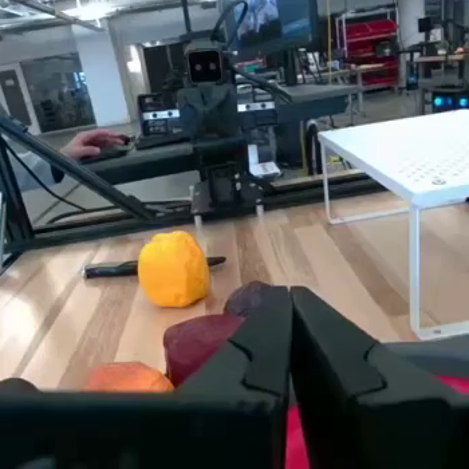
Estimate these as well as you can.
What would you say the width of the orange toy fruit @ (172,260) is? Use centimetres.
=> 7.7 centimetres.
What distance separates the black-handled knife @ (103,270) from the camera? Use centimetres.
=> 60.0 centimetres.
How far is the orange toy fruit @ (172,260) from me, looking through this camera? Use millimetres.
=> 469 millimetres.
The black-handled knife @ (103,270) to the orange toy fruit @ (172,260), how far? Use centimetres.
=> 17.7 centimetres.
